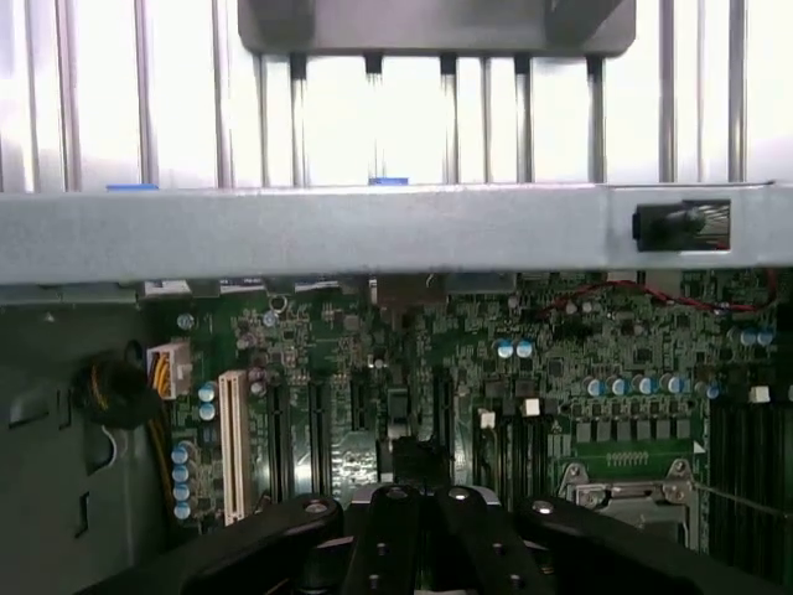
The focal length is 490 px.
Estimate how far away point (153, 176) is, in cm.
25.3
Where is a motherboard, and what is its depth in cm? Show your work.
Location: (571, 384)
Edge pixels: (171, 415), (708, 410)
Apparent size = √((708 − 171)² + (415 − 410)²) = 537 px
True size ≈ 27.3 cm
Depth = focal length × true size ÷ apparent size = 490 × 27.3 ÷ 537 = 24.9 cm
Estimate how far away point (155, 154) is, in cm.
25.3
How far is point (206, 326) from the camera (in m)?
0.24
